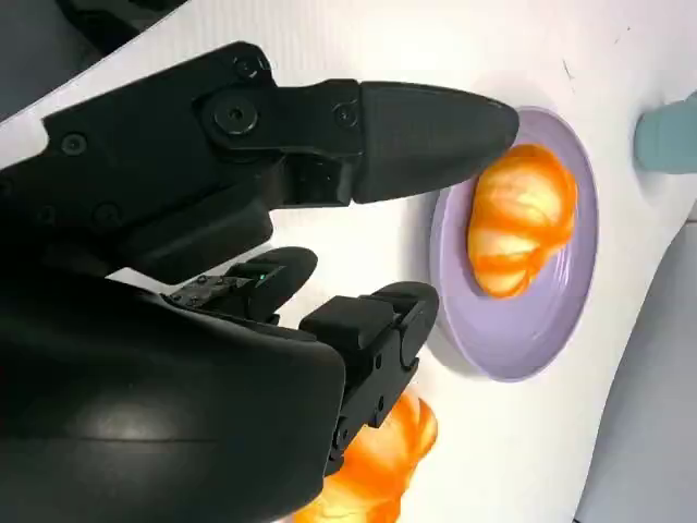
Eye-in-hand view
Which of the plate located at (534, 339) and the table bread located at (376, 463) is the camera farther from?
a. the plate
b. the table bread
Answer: a
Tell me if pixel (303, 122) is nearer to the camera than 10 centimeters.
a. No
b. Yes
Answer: b
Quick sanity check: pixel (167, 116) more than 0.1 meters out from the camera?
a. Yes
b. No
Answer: b
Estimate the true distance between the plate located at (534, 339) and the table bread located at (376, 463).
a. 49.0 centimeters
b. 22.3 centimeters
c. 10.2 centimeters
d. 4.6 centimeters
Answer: b
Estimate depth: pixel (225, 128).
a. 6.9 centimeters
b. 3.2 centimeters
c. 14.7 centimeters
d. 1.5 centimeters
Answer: a
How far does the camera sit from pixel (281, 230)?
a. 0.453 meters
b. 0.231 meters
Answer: b
